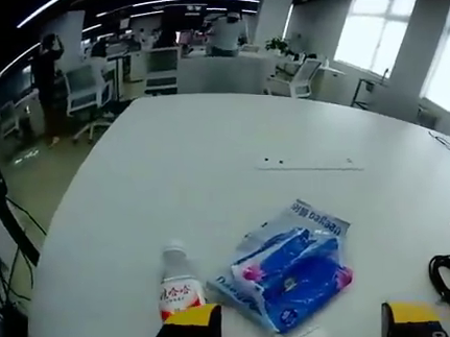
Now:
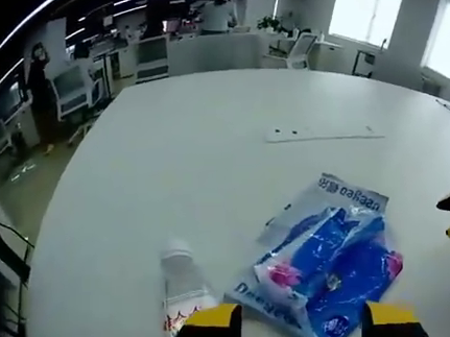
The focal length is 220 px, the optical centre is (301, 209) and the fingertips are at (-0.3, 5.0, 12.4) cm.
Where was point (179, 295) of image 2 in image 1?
[174, 277]
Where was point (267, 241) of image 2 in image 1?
[244, 249]
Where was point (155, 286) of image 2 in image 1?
[153, 274]
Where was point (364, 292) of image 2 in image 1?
[313, 296]
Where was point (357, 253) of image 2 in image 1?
[313, 264]
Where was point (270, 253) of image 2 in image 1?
[245, 257]
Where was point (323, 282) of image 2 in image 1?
[280, 282]
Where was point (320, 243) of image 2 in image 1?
[284, 254]
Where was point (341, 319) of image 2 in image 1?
[293, 312]
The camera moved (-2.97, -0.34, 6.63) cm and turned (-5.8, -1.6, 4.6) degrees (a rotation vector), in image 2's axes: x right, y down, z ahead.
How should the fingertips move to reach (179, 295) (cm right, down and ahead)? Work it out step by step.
Same point in image 1: (174, 277)
Lens distortion: large, but it mostly cancels out here
Corrected for the turn = (174, 277) rotated by (5.8, 1.6, -4.6) degrees = (190, 262)
Disparity in y = 262 - 295 = -33 px
Pixels from centre = 262 - 209 = 53 px
Depth = (focal length × move down - pixels from centre × move ahead) / disparity = (220 × (-0.34) - 53 × 6.63) / (-33) = (-74.8 - 351.39) / (-33) = -426.19 / (-33) = 12.9 cm
Right of the camera ≈ -8.6 cm
Down from the camera ≈ 6.1 cm
Offset = (right, down, depth) - fingertips = (-8.6, 6.1, 12.9) - (-0.3, 5.0, 12.4) = (-8.3, 1.1, 0.5) cm
Between the fingers? no
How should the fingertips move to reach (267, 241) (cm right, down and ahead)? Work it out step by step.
Same point in image 1: (244, 249)
Lens distortion: too large to triangulate
Depth ≈ 22.8 cm
Right of the camera = (x - centre x) × depth / focal length = (267 - 301) × 22.8 / 220 = -3.5 cm
Down from the camera = (y - centre y) × depth / focal length = (241 - 209) × 22.8 / 220 = 3.3 cm
Offset = (right, down, depth) - fingertips = (-3.5, 3.3, 22.8) - (-0.3, 5.0, 12.4) = (-3.2, -1.7, 10.4) cm
Between the fingers? no
